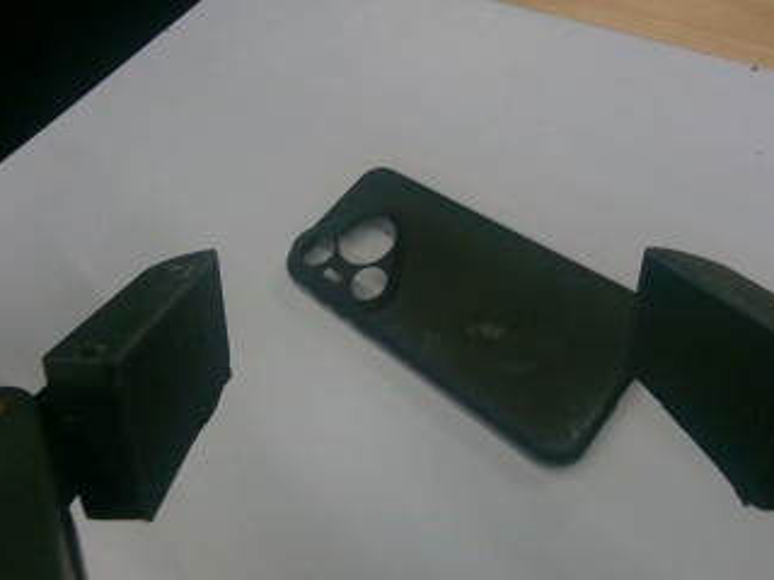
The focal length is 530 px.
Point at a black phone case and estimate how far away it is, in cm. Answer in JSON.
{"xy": [492, 315], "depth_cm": 22.1}
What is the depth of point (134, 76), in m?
0.409
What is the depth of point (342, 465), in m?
0.215
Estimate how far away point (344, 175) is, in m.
0.298
